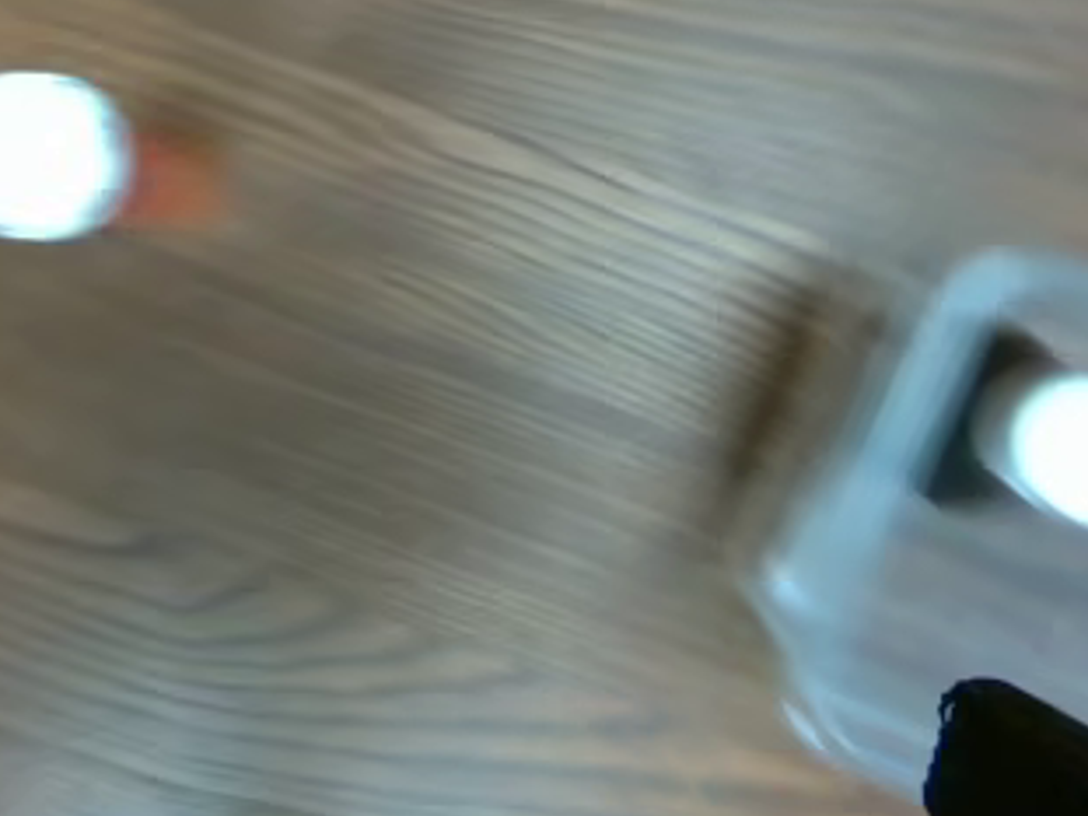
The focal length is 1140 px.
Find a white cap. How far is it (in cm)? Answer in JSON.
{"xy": [26, 138], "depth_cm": 23.3}
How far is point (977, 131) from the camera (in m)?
0.358
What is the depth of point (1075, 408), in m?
0.248
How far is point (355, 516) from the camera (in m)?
0.374
